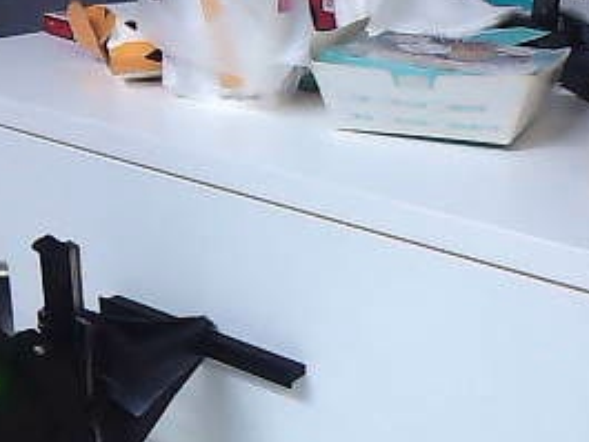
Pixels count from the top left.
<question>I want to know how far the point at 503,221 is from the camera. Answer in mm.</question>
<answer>roughly 457 mm</answer>
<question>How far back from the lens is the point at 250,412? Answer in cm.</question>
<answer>roughly 59.6 cm</answer>
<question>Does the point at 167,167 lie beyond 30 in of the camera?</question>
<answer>no</answer>
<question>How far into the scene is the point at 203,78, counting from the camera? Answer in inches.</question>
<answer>roughly 24.7 in</answer>
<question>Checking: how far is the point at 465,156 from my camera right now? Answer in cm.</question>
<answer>roughly 54.7 cm</answer>
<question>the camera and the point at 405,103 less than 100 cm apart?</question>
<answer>yes</answer>
